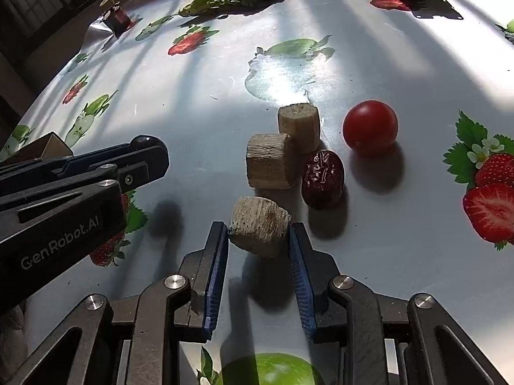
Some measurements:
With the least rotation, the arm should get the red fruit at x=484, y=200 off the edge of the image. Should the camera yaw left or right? left
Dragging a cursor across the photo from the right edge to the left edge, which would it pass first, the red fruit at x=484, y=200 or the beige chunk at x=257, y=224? the red fruit
